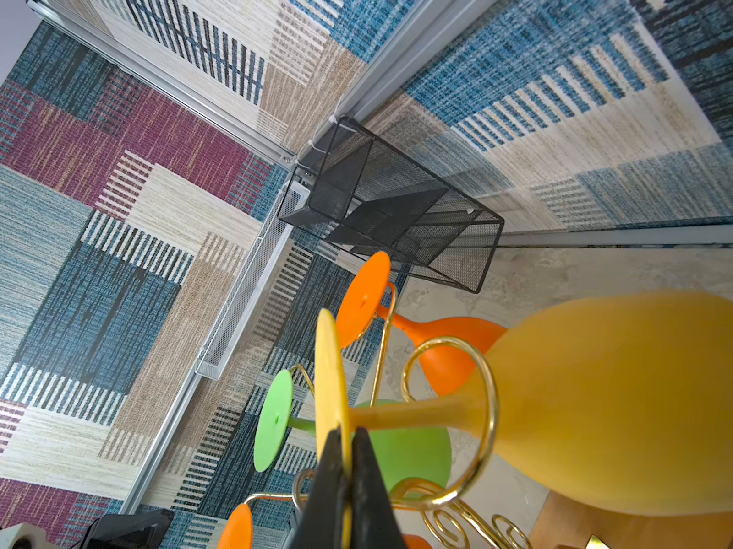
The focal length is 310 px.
1. Is the separation between point (440, 403) and the camera under 6.7 cm?
[A] Yes [B] No
[B] No
2. Say which is nearer to the lens: point (675, 261) or point (186, 291).
[A] point (186, 291) [B] point (675, 261)
[B] point (675, 261)
3. Depth check: is point (688, 126) in front of point (174, 249) from the camera's point of view?
[A] No [B] Yes
[B] Yes
4. Check whether the distance from the camera to point (162, 241) exceeds 33 cm.
[A] Yes [B] No
[A] Yes
5. From the camera, how far is point (150, 121)?
[A] 64.3 cm [B] 95.7 cm
[A] 64.3 cm
6. What is the distance between point (174, 249) and point (675, 261), measured point to point?
[A] 29.1 cm [B] 85.0 cm [C] 49.7 cm [D] 145.2 cm
[B] 85.0 cm
